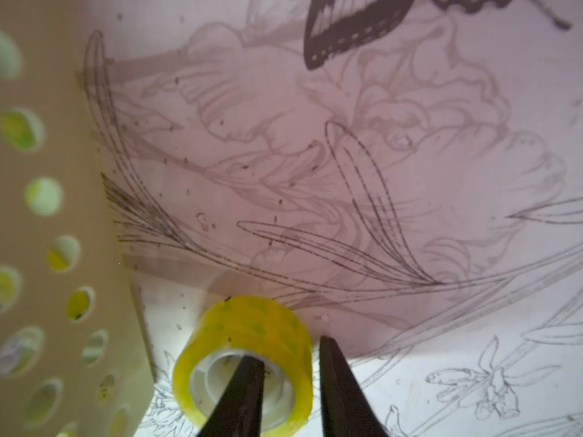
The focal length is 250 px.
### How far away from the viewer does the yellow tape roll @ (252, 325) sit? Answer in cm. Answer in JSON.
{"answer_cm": 8}

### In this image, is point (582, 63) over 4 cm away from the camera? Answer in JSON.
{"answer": true}

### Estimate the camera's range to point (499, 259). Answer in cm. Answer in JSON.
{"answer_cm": 8}

